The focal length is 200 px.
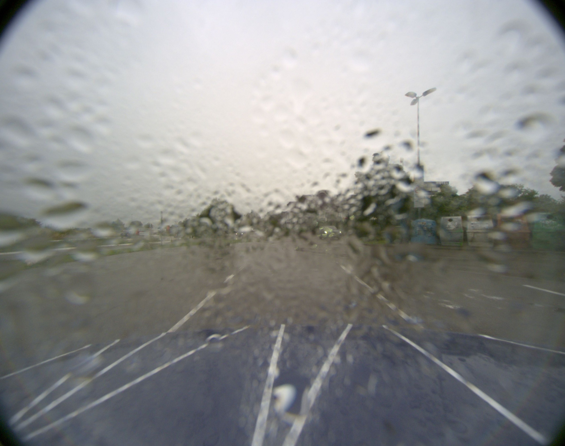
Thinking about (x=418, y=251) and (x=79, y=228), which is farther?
(x=79, y=228)

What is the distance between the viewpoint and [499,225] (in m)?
9.77

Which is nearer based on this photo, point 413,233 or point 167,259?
point 167,259

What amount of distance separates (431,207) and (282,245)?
35.5 ft

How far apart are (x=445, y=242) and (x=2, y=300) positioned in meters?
17.3

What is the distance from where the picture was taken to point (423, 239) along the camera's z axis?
12025 millimetres

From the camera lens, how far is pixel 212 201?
24722 millimetres

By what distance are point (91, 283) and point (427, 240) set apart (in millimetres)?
15711

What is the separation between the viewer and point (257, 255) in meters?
11.2

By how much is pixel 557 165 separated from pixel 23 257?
40.8 m

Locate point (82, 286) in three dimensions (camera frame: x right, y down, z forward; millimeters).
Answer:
(-5831, 1781, 5761)

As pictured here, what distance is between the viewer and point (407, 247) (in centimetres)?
1228

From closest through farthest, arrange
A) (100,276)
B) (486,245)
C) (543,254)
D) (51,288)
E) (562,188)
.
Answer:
(51,288)
(100,276)
(543,254)
(486,245)
(562,188)

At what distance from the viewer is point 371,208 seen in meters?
16.5

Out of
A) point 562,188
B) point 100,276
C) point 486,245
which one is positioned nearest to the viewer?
point 100,276

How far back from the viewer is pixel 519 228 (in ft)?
30.3

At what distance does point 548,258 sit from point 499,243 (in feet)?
6.64

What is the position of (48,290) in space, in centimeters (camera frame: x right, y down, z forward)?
(-659, 182, 555)

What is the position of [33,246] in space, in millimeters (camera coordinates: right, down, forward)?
(-30077, 2513, 23827)

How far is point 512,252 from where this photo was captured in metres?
9.12

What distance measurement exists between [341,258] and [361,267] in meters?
1.99

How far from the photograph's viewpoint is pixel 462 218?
11110 mm
